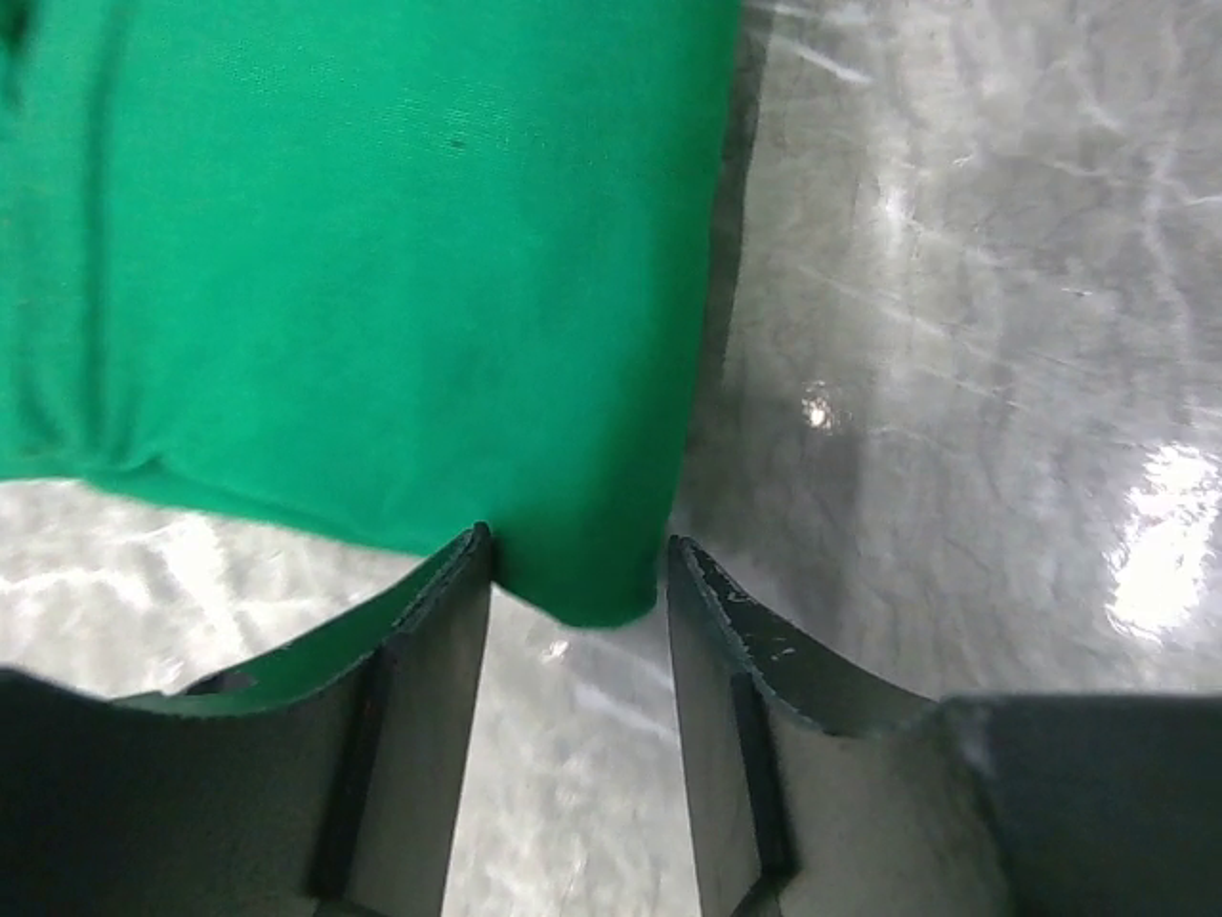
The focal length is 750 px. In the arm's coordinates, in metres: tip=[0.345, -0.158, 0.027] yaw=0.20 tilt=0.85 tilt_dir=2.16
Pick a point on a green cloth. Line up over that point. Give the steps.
Green cloth: at (354, 266)
Spot straight below the gripper: (598, 542)
Offset right in the image ≈ -0.058 m
Offset up in the image ≈ 0.059 m
Image right, in the arm's axes = (cos(yaw), sin(yaw)) = (cos(0.20), sin(0.20)) = (0.980, 0.199)
Image up, in the arm's axes = (-sin(yaw), cos(yaw)) = (-0.199, 0.980)
Move = offset right * image right + offset up * image up = -0.058 * (0.980, 0.199) + 0.059 * (-0.199, 0.980) = (-0.069, 0.046) m
New position = tip + move = (0.345, -0.158) + (-0.069, 0.046) = (0.276, -0.112) m
Length of the move = sqrt((-0.069)^2 + 0.046^2) = 0.083 m
Lined up before the move (within 0.02 m)? 0.083 >= 0.02, so no
